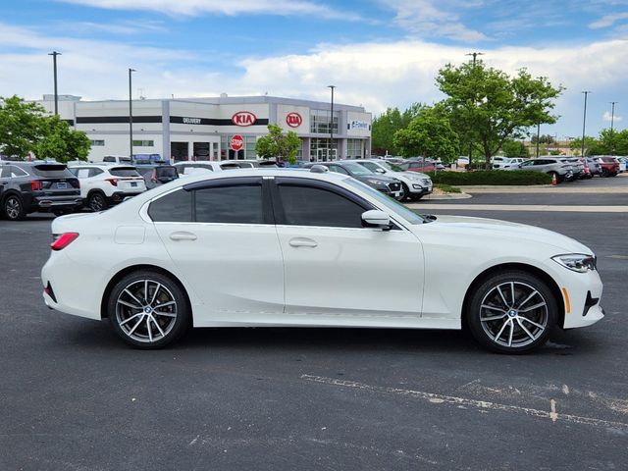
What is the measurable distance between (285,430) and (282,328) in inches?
104

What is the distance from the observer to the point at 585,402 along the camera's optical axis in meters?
4.66

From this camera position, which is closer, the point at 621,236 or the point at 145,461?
the point at 145,461

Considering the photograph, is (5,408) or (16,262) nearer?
(5,408)

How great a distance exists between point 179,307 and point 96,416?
1557mm

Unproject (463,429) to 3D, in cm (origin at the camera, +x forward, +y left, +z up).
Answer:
(421, -94, -122)

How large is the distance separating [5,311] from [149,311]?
252cm

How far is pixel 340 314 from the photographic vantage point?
580 centimetres

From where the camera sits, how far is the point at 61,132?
42125 millimetres

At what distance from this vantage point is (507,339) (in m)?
5.73

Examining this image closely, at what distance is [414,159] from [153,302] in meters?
48.3

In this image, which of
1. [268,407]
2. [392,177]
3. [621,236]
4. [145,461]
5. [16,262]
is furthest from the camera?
[392,177]

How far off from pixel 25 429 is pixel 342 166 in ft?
74.4

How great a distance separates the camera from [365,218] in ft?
18.5

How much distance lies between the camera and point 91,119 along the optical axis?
74.9 meters

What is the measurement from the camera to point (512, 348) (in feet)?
18.8

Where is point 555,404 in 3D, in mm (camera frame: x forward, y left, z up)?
(4625, -1670, -1168)

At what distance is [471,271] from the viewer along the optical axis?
18.5 ft

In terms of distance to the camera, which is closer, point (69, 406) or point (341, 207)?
point (69, 406)

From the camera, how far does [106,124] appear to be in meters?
74.3

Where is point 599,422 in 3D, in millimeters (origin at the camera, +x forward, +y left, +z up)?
(4316, -1836, -1204)

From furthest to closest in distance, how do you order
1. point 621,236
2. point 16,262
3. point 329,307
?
point 621,236 > point 16,262 > point 329,307

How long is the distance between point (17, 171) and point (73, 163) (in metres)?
6.83
